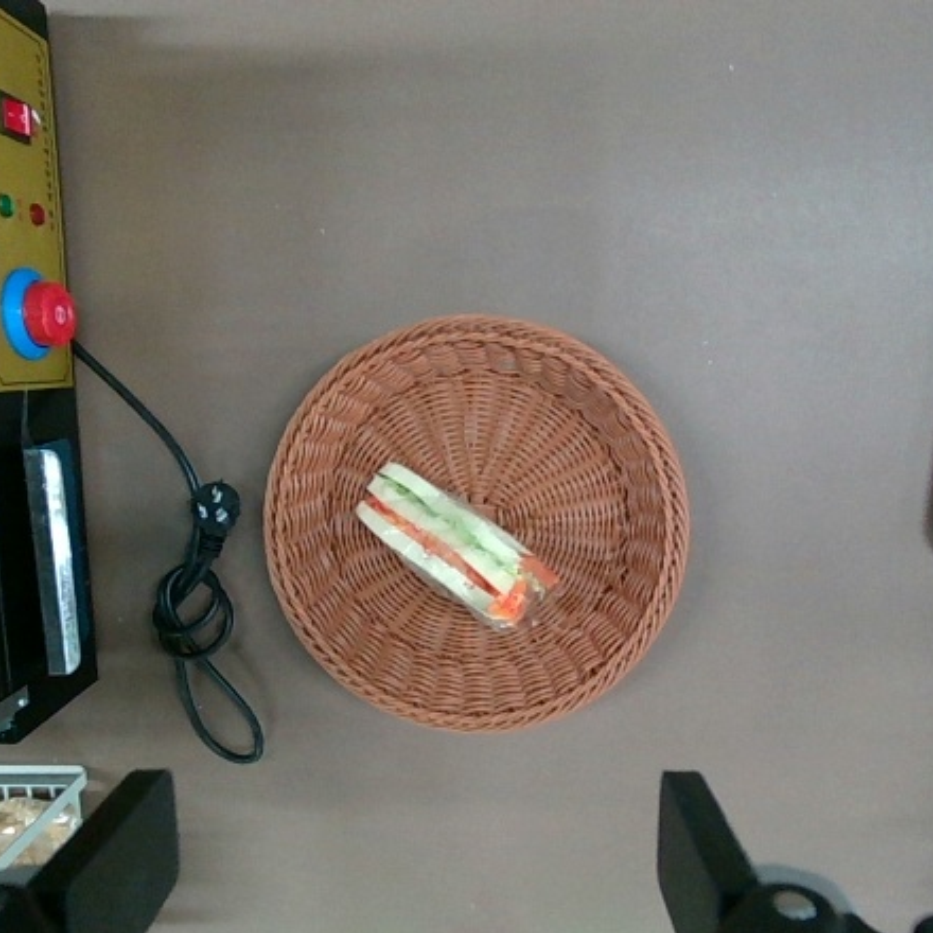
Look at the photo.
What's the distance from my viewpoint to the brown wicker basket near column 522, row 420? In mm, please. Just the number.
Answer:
589
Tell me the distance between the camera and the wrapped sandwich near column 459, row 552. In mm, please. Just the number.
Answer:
519
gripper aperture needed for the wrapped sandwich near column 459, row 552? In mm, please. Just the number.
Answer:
53
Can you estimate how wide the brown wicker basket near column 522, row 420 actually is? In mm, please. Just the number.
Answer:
290
